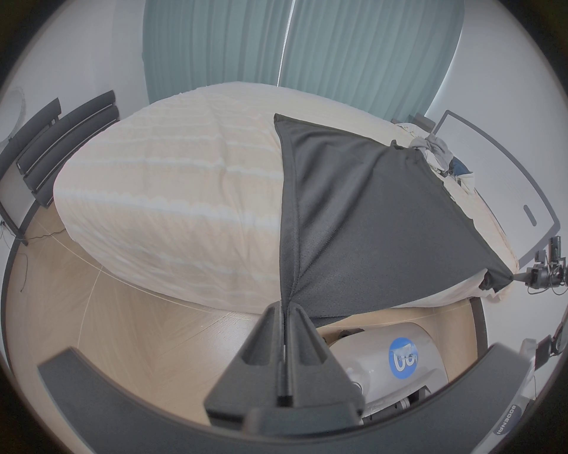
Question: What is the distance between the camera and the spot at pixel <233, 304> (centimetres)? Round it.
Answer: 26 cm, roughly.

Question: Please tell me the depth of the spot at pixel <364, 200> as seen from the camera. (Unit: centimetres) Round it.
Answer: Depth: 18 cm.

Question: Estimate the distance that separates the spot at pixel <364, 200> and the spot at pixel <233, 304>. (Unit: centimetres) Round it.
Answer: Around 28 cm, point to point.

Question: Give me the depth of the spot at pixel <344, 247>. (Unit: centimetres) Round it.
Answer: It's 15 cm away.

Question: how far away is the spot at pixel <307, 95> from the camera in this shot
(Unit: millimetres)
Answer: Roughly 854 mm from the viewpoint.

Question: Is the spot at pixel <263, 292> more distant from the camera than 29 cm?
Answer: no

